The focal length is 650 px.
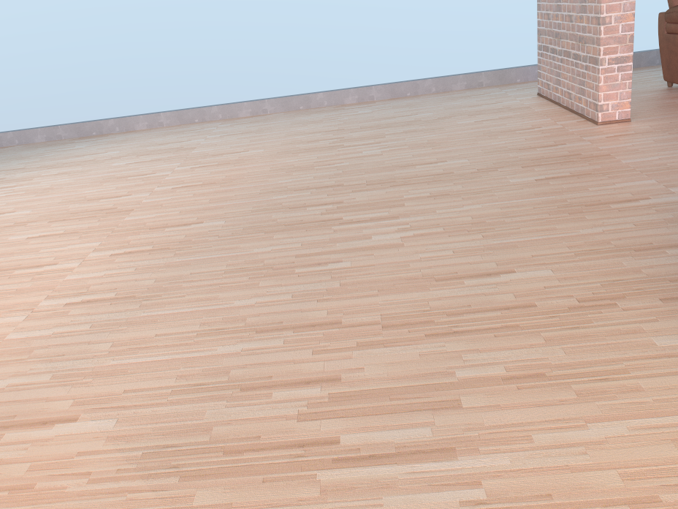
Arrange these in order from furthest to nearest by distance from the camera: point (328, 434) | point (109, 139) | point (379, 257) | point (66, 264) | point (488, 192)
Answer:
point (109, 139), point (488, 192), point (66, 264), point (379, 257), point (328, 434)

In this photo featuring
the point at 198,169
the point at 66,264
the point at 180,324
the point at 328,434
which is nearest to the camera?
the point at 328,434

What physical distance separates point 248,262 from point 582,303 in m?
1.30

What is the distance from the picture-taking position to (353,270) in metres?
2.44

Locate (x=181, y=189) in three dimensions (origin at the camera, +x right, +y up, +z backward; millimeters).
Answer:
(-966, 401, -3958)

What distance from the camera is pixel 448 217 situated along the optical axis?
2877 millimetres

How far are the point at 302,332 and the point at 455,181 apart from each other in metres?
1.67

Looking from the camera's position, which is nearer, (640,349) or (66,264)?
(640,349)

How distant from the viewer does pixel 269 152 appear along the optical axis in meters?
4.65

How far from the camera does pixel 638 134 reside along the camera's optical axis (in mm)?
3826

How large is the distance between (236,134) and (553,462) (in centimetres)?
457

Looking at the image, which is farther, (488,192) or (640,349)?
(488,192)

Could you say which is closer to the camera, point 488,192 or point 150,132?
point 488,192

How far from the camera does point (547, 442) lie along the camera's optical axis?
56.0 inches

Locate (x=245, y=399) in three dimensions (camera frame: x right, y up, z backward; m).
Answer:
(-0.25, -0.39, -1.72)

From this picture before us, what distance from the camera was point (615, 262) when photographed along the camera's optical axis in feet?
7.35

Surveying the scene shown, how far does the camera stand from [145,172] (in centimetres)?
452

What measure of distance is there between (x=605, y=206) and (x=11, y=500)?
94.7 inches

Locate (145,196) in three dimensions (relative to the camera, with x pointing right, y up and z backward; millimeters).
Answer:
(-1174, 352, -3902)

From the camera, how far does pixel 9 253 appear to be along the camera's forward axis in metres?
3.17

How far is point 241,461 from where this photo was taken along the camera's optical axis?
4.86 ft

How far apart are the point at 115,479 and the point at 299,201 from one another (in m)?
2.10

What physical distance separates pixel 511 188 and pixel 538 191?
0.14 m
